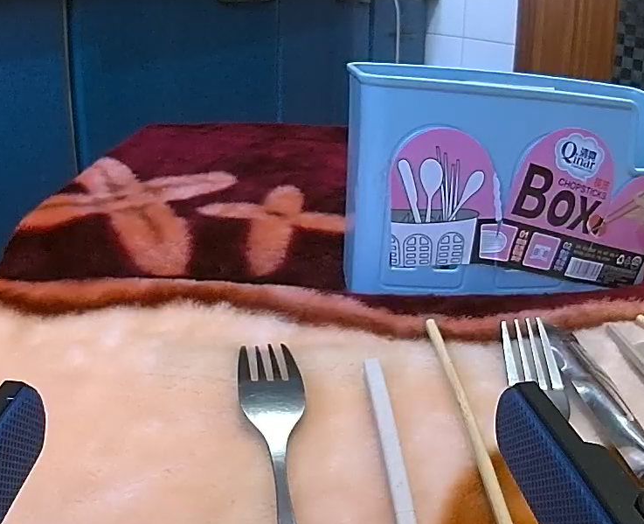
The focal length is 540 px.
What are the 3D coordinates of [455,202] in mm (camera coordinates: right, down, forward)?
(64, -28, 251)

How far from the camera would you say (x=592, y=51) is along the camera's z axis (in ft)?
4.17

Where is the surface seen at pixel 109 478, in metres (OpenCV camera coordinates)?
(-0.067, 0.071, 0.156)

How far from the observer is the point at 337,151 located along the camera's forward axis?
1.569 feet

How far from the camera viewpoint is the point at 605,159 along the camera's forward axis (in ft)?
0.81

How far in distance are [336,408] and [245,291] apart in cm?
8.9

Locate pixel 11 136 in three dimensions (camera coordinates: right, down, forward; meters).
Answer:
(-0.396, -0.157, 0.598)

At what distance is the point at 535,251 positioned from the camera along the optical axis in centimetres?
26.5

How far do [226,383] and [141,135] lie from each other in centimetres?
37.5

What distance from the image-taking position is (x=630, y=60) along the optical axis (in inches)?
48.82

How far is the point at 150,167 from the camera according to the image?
41.8cm

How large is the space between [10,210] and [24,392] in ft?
2.11

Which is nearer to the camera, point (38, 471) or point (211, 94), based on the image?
point (38, 471)

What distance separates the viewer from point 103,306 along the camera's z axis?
0.24 metres

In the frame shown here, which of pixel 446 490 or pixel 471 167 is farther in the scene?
pixel 471 167

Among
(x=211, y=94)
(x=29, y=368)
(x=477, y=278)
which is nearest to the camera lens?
(x=29, y=368)

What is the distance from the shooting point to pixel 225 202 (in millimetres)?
359

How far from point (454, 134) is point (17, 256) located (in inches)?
9.93

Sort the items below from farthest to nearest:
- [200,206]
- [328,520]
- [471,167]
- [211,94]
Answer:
[211,94] → [200,206] → [471,167] → [328,520]

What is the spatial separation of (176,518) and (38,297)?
0.15 metres

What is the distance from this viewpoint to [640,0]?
1153 millimetres

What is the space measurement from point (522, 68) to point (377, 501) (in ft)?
4.92

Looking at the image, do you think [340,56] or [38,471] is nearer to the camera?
[38,471]
